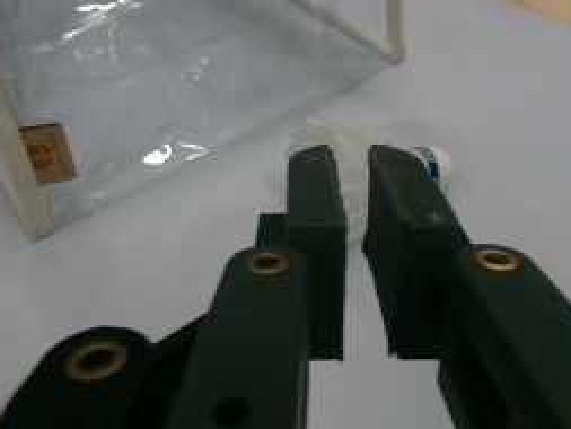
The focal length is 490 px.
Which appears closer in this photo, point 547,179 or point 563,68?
point 547,179

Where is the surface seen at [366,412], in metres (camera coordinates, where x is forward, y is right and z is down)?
(0.187, 0.031, 0.075)

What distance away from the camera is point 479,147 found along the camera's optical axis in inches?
10.63

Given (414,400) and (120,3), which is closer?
(414,400)

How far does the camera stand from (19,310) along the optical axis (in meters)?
0.228

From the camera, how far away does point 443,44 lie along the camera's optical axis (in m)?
0.335

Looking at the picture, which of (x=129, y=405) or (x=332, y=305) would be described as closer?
(x=129, y=405)

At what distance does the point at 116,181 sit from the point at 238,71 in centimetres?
11.5

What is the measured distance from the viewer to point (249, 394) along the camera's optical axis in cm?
5.2

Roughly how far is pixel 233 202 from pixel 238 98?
0.088m

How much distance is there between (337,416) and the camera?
7.34 inches

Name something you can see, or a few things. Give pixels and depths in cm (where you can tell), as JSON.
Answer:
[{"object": "shuttlecock", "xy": [432, 159]}, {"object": "small brown label", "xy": [44, 156], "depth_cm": 23.1}, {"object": "bag", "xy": [152, 30], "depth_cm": 37.5}]

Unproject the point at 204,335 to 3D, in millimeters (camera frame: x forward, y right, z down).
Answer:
(61, -10, 15)

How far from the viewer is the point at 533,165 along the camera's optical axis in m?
0.258

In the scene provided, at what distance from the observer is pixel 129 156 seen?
286mm

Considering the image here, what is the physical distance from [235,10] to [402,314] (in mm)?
356

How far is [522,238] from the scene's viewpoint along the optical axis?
0.753 ft

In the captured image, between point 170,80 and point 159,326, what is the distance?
0.182 meters
